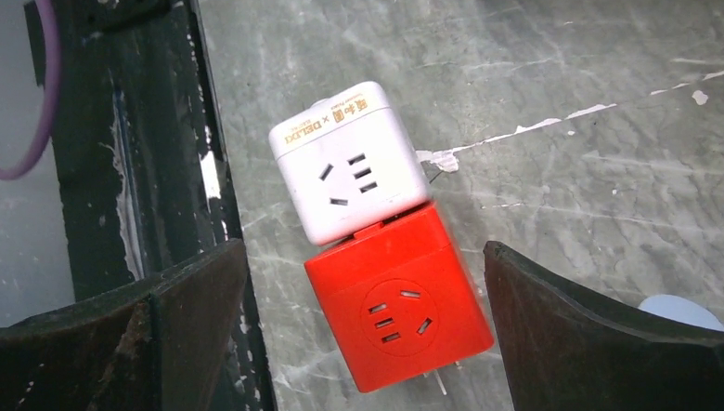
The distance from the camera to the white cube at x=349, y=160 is 7 inches.
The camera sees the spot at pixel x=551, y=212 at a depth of 8 inches.
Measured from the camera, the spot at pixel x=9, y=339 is 2 inches away.
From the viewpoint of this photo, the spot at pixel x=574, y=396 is 3 inches away.
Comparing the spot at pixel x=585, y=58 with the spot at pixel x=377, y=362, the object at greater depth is the spot at pixel x=585, y=58.
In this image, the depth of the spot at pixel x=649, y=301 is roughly 7 inches.
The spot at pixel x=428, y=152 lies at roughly 9 inches from the camera.
